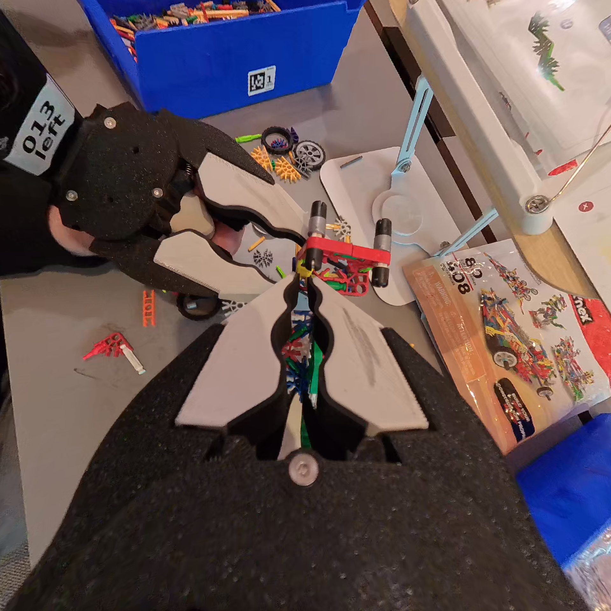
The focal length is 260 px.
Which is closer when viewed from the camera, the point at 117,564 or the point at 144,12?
the point at 117,564

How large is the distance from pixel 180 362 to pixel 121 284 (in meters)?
0.25

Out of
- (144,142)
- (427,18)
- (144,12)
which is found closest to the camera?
(144,142)

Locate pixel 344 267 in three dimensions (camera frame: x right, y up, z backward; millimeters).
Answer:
(24, 24, -161)

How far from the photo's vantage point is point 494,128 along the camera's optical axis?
6.85 inches

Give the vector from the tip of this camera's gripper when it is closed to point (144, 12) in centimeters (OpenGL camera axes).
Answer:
(-22.8, 39.9, -21.0)

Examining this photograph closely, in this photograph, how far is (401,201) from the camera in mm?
359

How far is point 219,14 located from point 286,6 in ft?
0.37

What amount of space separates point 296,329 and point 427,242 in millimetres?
283

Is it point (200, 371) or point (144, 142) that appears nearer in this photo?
point (200, 371)

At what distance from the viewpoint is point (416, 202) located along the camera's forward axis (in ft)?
1.20

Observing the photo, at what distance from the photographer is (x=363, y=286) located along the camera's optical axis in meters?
0.17

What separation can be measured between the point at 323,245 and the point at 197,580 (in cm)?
11.9

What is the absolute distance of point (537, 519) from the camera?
225 millimetres

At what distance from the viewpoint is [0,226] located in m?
0.20

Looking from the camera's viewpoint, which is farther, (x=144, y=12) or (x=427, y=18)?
(x=144, y=12)

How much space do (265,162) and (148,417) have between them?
1.153ft

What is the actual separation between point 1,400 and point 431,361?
484mm

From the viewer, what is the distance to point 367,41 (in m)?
0.46

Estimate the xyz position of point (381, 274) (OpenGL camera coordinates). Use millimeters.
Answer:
(40, 16, -135)

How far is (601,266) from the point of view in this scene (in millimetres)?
162

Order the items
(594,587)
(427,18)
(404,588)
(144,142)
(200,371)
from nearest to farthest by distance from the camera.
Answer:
(404,588), (200,371), (144,142), (427,18), (594,587)

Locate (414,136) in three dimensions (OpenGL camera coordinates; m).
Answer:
(0.136, 0.210, -0.318)

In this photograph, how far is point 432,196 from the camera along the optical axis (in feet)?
1.25

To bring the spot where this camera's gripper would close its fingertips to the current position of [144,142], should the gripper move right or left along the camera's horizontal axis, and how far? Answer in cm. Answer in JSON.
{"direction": "left", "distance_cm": 8.7}

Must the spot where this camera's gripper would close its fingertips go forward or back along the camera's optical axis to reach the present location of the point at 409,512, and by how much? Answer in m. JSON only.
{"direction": "back", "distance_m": 0.107}

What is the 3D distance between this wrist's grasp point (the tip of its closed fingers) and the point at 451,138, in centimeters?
45.7
